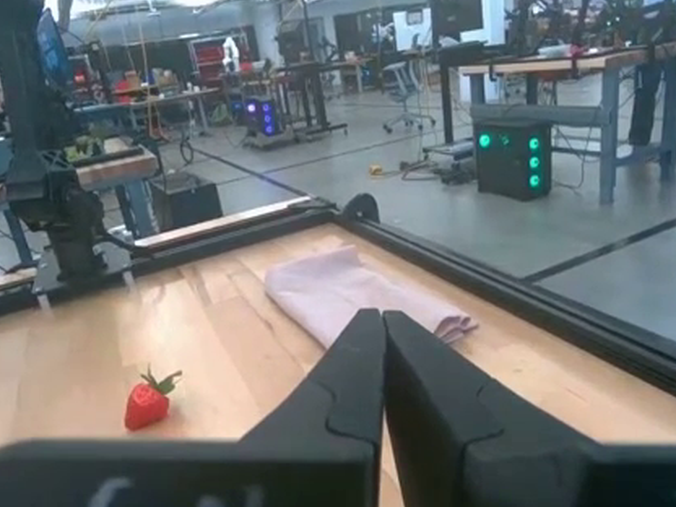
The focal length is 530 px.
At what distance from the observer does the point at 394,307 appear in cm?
48.7

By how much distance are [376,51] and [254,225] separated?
4.567m

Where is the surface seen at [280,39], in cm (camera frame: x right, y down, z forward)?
(-54.6, -201.1, 494.8)

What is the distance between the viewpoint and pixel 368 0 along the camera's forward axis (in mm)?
4897

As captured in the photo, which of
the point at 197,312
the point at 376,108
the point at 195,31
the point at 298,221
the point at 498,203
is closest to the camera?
the point at 197,312

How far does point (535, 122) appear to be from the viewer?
3497mm

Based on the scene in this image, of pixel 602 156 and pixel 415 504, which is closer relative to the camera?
pixel 415 504

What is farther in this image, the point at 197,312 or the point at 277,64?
the point at 277,64

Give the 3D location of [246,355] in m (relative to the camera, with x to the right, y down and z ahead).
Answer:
(-0.085, 0.094, 0.484)

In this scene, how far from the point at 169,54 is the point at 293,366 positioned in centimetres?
485.3

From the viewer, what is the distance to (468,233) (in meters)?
3.243

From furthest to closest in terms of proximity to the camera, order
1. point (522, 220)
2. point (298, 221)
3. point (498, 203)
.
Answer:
1. point (498, 203)
2. point (522, 220)
3. point (298, 221)

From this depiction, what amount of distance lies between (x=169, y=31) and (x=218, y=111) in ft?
2.623

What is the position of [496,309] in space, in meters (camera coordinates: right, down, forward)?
(0.148, 0.052, 0.495)

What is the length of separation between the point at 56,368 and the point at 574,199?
11.877ft

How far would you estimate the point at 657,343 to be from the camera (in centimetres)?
38.4

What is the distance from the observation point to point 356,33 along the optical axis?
492.2 cm

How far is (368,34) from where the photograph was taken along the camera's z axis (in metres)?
4.938

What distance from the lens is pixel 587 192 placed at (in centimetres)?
363.9

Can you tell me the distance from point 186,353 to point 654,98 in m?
4.121

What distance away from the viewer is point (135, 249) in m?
0.753

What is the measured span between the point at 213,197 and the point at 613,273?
204.7 cm

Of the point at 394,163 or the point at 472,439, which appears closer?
the point at 472,439
